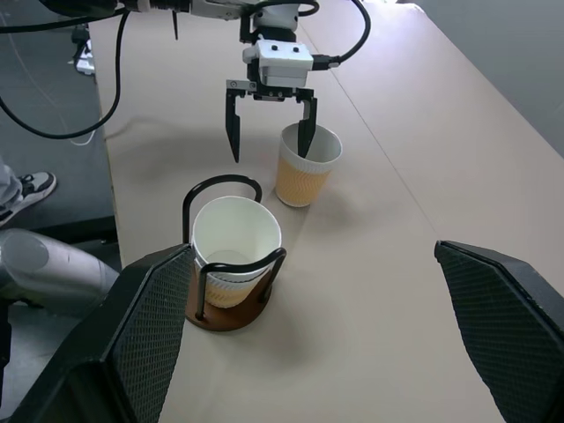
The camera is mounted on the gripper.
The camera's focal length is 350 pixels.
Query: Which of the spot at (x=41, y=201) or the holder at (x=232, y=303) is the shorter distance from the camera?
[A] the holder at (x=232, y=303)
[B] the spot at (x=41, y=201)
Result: A
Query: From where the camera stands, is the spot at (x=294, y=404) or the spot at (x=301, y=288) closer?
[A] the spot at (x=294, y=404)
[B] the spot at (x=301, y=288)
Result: A
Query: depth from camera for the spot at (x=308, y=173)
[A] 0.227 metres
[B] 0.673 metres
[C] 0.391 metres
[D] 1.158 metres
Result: C
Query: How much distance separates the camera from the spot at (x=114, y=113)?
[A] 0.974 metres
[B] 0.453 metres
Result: B
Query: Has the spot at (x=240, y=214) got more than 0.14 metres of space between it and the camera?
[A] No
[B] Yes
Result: B
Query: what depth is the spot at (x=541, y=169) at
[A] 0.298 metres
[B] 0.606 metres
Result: B
